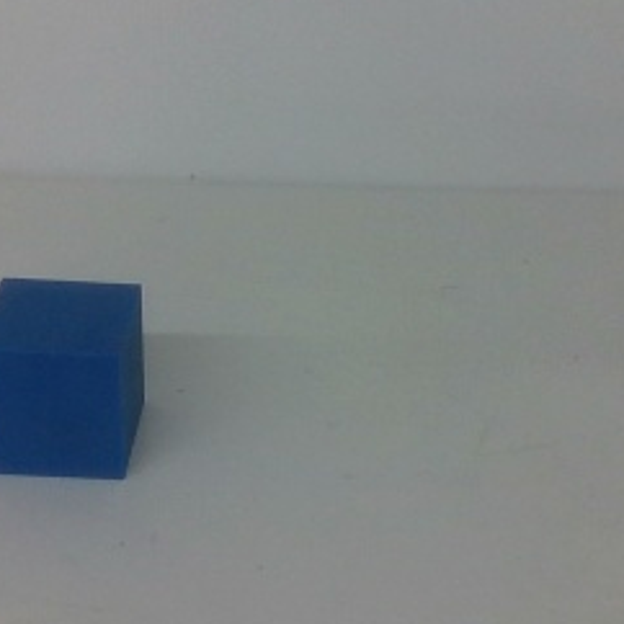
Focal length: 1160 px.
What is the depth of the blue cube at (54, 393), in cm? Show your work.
Real span ≈ 6.9 cm
Edge pixels: (54, 282), (54, 475)
Span in the image = 475 - 282 = 193 px
Depth = focal length * real span / span in the image = 1160 * 6.9 / 193 = 41.5 cm
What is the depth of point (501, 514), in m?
0.403
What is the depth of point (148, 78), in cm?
62.6
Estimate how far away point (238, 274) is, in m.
0.560
